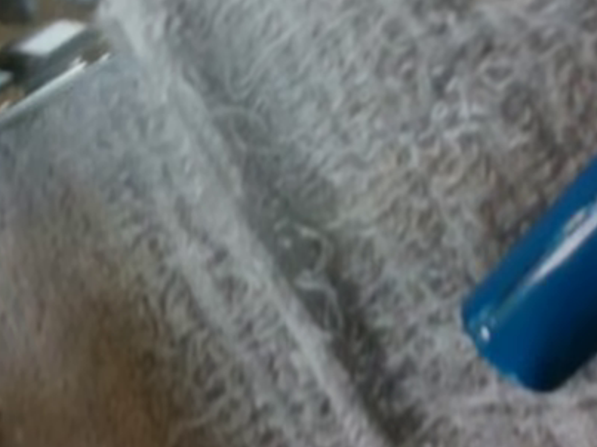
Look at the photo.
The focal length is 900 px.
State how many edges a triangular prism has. A triangular prism has nine edges.
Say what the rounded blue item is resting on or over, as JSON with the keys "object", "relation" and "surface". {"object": "blue item", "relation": "on or over", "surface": "grey looped fabric"}
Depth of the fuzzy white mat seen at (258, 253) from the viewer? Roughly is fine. I'd estimate 14 cm.
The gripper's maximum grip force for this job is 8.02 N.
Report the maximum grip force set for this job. 8.02 N
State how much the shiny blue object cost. Can't tell from a photo.
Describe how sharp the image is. Blurry and soft.
